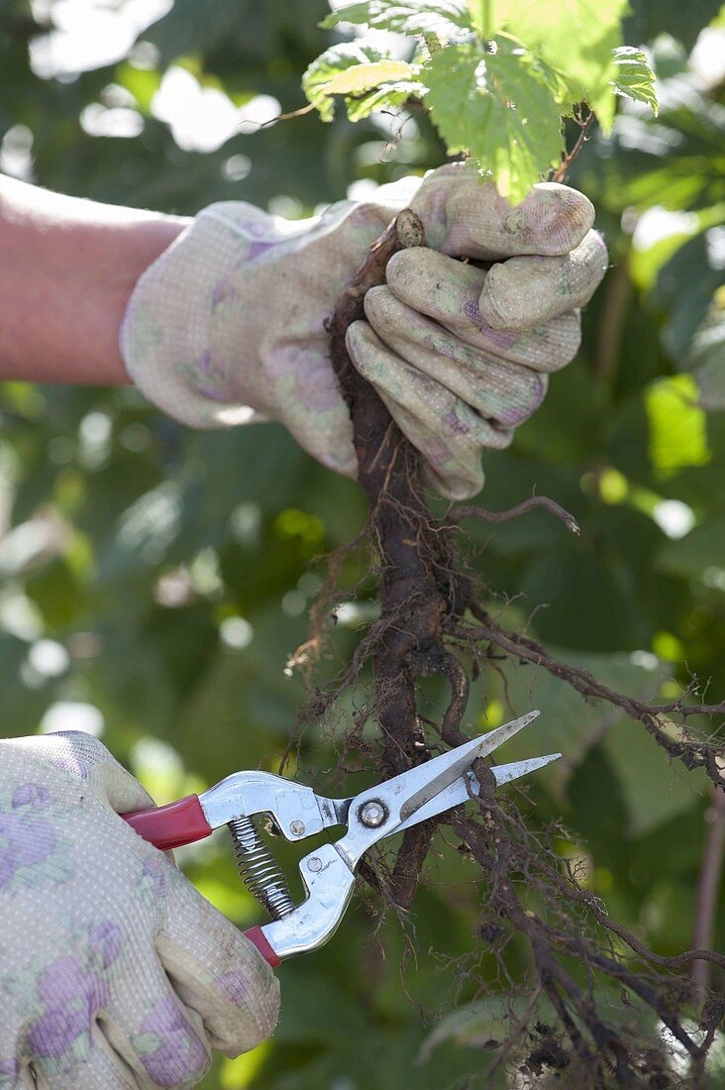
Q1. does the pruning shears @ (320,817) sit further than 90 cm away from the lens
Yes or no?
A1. no

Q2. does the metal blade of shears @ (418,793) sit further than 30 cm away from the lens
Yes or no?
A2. yes

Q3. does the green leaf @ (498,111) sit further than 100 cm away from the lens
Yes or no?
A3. no

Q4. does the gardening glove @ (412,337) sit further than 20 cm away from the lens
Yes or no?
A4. yes

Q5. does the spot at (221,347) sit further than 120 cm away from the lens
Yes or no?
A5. no

